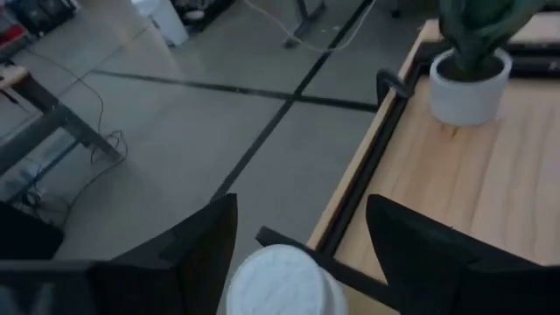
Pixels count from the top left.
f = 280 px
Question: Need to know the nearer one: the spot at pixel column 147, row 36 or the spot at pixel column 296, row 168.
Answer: spot at pixel column 296, row 168

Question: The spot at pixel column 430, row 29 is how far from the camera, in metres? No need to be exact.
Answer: 0.6

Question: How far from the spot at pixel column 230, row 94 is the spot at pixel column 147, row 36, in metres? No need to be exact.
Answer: 2.6

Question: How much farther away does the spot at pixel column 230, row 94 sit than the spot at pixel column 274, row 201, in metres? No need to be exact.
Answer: 0.9

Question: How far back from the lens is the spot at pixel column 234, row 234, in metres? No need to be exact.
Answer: 0.1

